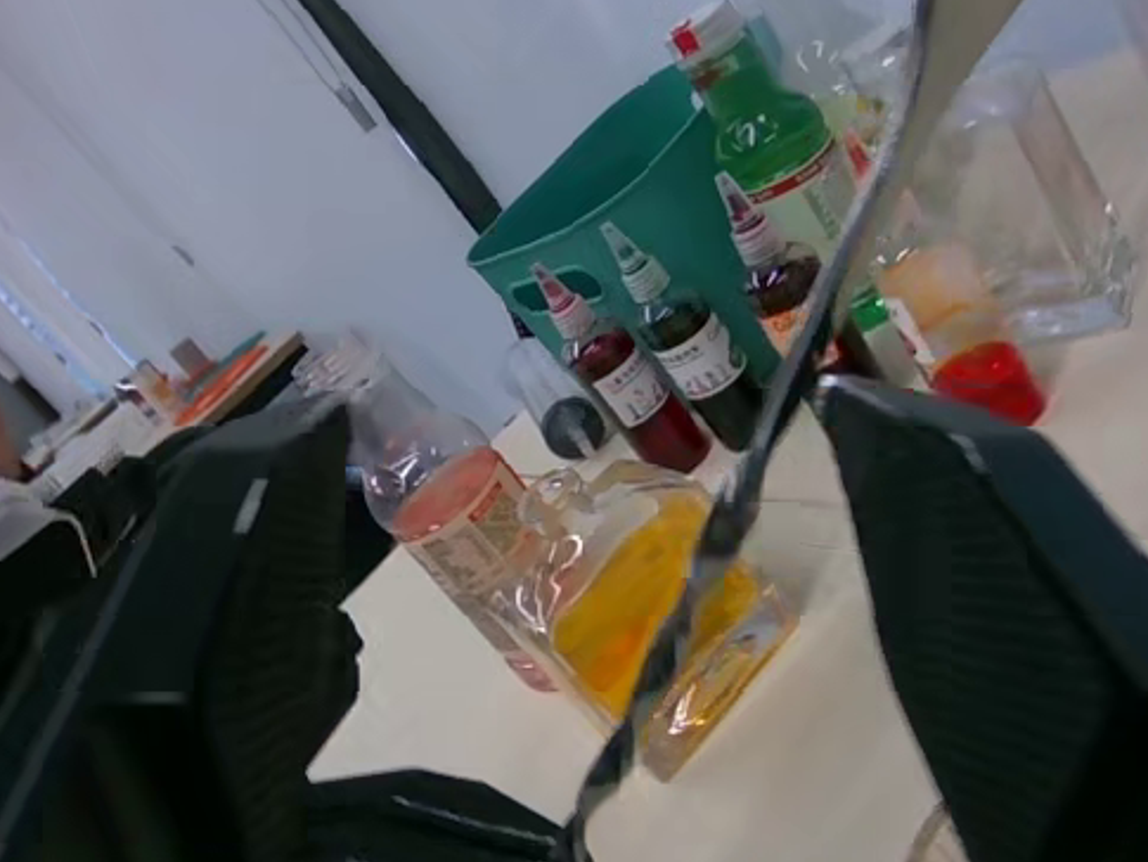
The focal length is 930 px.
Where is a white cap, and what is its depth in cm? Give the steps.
Position in the image: (647, 280)
Edges: (608, 222), (657, 297)
Size in the image = √((657 − 608)² + (297 − 222)²) = 90 px
Real size ≈ 4.6 cm
Depth = focal length × real size ÷ size in the image = 930 × 4.6 ÷ 90 = 47.5 cm
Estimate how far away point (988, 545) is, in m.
0.071
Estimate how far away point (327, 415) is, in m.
0.099
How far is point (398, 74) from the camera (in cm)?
136.3
